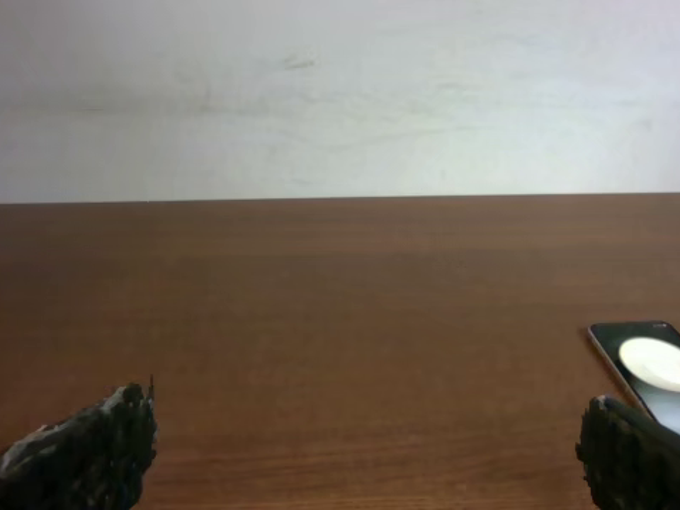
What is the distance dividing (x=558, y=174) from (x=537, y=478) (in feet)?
1.513

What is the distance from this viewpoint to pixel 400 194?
2.057ft

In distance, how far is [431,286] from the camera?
44.1 centimetres

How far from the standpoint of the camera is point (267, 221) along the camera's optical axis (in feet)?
1.884

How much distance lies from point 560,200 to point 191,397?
51.7 cm

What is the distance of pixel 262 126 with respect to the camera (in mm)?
586

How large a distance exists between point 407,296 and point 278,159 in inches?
11.05

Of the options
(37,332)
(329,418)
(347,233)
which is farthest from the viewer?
(347,233)

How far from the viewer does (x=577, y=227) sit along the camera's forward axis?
53.6 cm

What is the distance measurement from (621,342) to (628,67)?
37.8cm

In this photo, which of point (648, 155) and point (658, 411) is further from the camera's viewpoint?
point (648, 155)

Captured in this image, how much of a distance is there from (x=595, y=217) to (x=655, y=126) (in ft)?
0.504

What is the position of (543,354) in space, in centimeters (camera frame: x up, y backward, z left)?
(-7.9, -35.1, -16.1)

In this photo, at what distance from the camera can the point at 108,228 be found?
57.1 centimetres

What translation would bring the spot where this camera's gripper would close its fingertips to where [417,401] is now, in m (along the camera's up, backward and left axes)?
(-0.069, -0.223, -0.048)

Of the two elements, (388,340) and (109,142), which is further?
(109,142)

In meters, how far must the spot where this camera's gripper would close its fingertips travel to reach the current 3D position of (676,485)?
0.054

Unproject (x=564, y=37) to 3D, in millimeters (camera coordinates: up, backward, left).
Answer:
(259, -524, -267)

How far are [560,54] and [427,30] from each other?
0.544 feet

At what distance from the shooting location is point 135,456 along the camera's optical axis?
92 mm

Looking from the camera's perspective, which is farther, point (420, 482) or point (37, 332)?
point (37, 332)

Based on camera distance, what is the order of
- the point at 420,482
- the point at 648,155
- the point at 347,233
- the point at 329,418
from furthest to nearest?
the point at 648,155, the point at 347,233, the point at 329,418, the point at 420,482

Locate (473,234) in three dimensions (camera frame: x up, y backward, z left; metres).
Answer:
(0.024, -0.527, -0.157)

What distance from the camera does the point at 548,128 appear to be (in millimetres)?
577

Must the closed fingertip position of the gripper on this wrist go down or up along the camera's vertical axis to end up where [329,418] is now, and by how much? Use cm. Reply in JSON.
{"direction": "down", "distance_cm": 7.6}

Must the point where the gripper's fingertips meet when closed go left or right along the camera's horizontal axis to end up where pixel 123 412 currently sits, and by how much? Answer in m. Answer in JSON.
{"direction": "left", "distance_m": 0.047}

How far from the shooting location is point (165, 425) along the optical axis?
0.311 metres
